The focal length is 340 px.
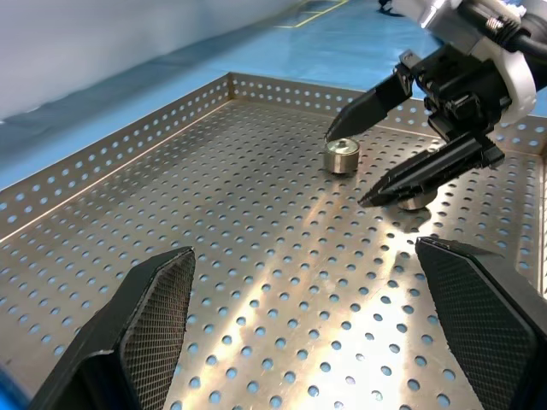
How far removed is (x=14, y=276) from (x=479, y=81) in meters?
0.36

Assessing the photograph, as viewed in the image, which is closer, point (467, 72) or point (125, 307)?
point (125, 307)

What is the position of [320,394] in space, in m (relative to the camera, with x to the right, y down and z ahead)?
(0.026, 0.103, 0.184)

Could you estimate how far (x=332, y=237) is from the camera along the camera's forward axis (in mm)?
273

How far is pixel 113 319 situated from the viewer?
0.07 metres

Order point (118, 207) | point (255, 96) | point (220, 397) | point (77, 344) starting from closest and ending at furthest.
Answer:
point (77, 344)
point (220, 397)
point (118, 207)
point (255, 96)

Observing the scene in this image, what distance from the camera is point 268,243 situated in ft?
0.90

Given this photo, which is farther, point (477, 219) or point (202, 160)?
point (202, 160)

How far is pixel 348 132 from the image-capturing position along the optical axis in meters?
0.29

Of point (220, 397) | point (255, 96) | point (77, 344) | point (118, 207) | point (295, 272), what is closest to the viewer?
point (77, 344)

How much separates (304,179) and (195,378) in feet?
0.67

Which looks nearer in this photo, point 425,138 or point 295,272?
point 295,272

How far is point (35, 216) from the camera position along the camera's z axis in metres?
0.31

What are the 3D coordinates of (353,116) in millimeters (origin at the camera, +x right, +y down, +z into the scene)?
(67, -76, 281)

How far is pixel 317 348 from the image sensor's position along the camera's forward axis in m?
0.20

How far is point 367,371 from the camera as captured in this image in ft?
0.63

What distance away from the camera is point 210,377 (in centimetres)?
19.5

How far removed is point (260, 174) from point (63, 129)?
0.34 m

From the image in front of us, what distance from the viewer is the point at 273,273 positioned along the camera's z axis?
0.25 m

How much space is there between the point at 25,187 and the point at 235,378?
260 millimetres

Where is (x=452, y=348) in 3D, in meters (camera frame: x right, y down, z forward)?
(0.046, 0.036, 0.086)

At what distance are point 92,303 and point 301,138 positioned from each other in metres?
0.28

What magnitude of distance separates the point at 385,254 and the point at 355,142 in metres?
0.13
